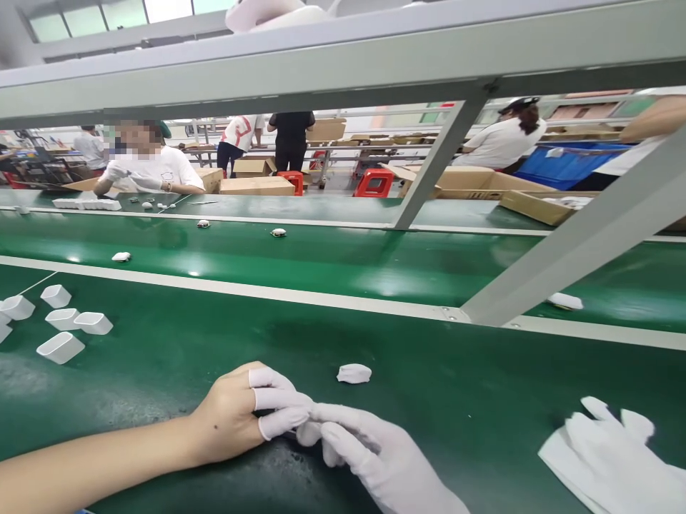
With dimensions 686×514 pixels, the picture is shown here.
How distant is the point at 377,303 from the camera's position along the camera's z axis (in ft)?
1.657

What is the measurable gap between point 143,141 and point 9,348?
1.057 metres

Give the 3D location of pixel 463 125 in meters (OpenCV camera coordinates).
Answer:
(0.232, -0.380, 0.666)

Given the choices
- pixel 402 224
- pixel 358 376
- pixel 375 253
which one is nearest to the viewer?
pixel 358 376

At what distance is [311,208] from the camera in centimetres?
94.3

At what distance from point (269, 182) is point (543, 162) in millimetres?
3004

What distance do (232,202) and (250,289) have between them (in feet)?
2.242

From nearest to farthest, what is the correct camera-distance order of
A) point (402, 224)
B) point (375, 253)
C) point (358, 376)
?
point (358, 376), point (375, 253), point (402, 224)

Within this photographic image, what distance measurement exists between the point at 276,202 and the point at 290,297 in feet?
2.184

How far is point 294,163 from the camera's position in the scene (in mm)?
2903

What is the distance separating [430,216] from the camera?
1.029m

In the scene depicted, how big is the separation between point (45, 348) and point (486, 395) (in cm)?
58.9

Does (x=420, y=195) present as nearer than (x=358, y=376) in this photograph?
No

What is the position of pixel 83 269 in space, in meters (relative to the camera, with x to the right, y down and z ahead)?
(-0.601, 0.041, 0.354)

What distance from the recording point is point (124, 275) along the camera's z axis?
0.378 meters

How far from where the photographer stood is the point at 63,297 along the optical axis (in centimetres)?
25.8

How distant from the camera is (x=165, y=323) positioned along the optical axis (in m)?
0.309

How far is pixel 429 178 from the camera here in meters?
0.742

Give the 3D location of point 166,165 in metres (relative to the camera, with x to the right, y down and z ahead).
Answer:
(-0.820, -0.616, 0.893)

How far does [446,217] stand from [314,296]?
29.18 inches

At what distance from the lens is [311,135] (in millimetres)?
2818

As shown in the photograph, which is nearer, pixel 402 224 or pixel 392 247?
pixel 392 247
